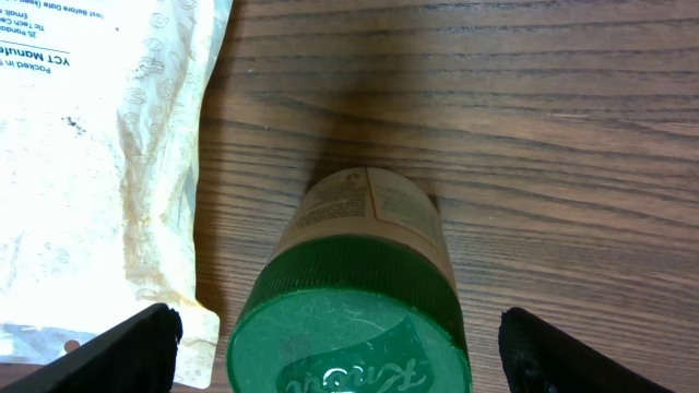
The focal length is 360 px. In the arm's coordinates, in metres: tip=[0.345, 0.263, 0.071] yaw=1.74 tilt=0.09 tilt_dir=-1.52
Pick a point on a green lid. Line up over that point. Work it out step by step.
Green lid: at (350, 329)
Going straight down, the gripper lands at: (345, 325)
Gap right in the image ≈ 0.001 m
Gap up in the image ≈ 0.007 m
Image right, in the arm's axes = (cos(yaw), sin(yaw)) = (cos(1.74), sin(1.74)) = (-0.168, 0.986)
Image up, in the arm's axes = (-sin(yaw), cos(yaw)) = (-0.986, -0.168)
Move = gap right * image right + gap up * image up = 0.001 * (-0.168, 0.986) + 0.007 * (-0.986, -0.168) = (-0.007, 0.000) m
Goal = tip + move = (0.345, 0.263) + (-0.007, 0.000) = (0.338, 0.263) m
Length of the move = sqrt((-0.007)^2 + 0.000^2) = 0.007 m
Lined up before moving (within 0.02 m)? 0.007 < 0.02, so yes
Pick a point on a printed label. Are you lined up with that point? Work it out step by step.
Printed label: at (371, 207)
Going straight down, the gripper lands at: (345, 325)
Gap right in the image ≈ 0.005 m
Gap up in the image ≈ 0.021 m
Image right, in the arm's axes = (cos(yaw), sin(yaw)) = (cos(1.74), sin(1.74)) = (-0.168, 0.986)
Image up, in the arm's axes = (-sin(yaw), cos(yaw)) = (-0.986, -0.168)
Move = gap right * image right + gap up * image up = 0.005 * (-0.168, 0.986) + 0.021 * (-0.986, -0.168) = (-0.022, 0.001) m
Goal = tip + move = (0.345, 0.263) + (-0.022, 0.001) = (0.323, 0.264) m
Length of the move = sqrt((-0.022)^2 + 0.001^2) = 0.022 m
Lined up (within 0.02 m)? 0.022 >= 0.02, so no
